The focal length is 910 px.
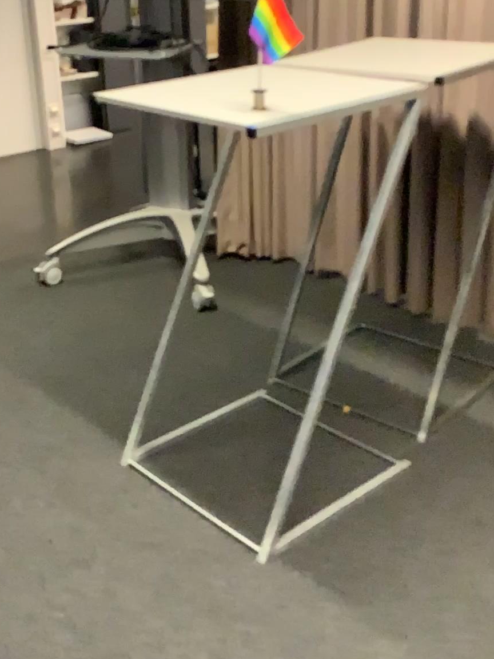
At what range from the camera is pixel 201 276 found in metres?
2.59

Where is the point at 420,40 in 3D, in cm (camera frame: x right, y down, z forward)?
(61, -101, 314)

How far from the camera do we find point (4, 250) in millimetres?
4360

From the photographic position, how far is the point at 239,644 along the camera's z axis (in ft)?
6.76

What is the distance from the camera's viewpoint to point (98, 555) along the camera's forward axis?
2329 mm

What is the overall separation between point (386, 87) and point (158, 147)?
80.0 inches

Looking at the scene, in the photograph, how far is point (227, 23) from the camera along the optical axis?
388cm

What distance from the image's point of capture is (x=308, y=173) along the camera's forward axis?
155 inches

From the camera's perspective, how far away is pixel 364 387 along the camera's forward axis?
3.08 m

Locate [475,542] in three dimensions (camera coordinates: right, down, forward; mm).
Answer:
(568, 525, 2362)

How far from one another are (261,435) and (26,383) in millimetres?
884

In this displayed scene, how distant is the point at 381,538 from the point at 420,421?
60cm

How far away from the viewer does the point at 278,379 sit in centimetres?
319

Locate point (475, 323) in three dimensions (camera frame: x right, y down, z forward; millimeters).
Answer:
(823, -25, 3340)

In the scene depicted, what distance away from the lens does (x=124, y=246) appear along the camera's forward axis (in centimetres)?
434

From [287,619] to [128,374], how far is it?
1315 mm

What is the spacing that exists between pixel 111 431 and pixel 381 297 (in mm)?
1311
